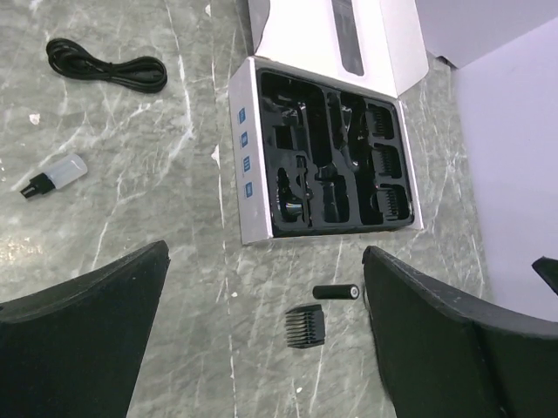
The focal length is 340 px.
What's the distance from my viewpoint to the surface at [476, 102]?
a. 77 centimetres
b. 50 centimetres
c. 32 centimetres
d. 21 centimetres
Answer: a.
In this image, which is closer: the surface at [119, 124] or the surface at [289, 259]?
a. the surface at [119, 124]
b. the surface at [289, 259]
Answer: a.
Please tell me whether the surface at [29, 318] or the surface at [285, 130] is farther from the camera.
a. the surface at [285, 130]
b. the surface at [29, 318]
Answer: a.
What depth does the camera see the surface at [540, 330] at?
a. 6 centimetres
b. 12 centimetres
Answer: a.
Estimate depth: the surface at [466, 138].
a. 48 centimetres
b. 29 centimetres
c. 77 centimetres
Answer: c.
How far is the surface at [285, 130] to the surface at [476, 102]?
a. 91 centimetres
b. 23 centimetres
c. 37 centimetres
d. 58 centimetres
Answer: d.
Please give distance of the surface at [540, 330] from the surface at [119, 124].
a. 64 centimetres
b. 37 centimetres
c. 21 centimetres
d. 112 centimetres
Answer: b.
